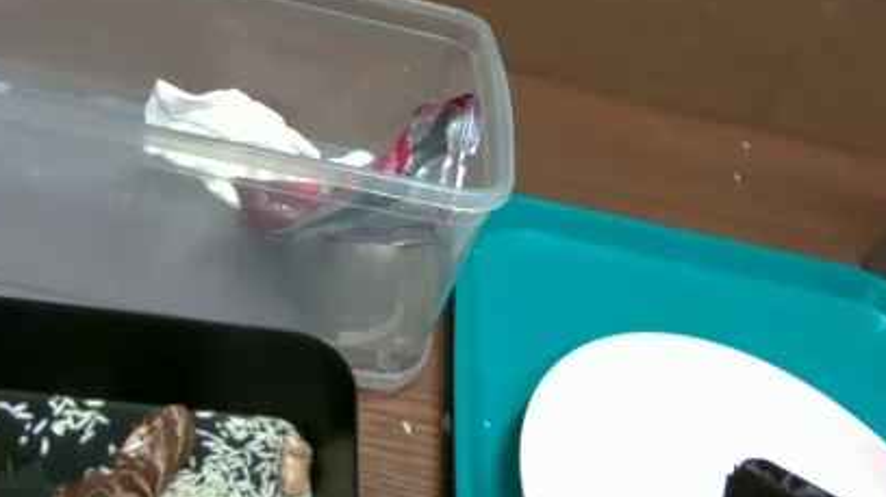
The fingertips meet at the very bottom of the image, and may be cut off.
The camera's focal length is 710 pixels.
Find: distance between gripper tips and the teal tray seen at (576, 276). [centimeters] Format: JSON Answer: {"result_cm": 31.8}
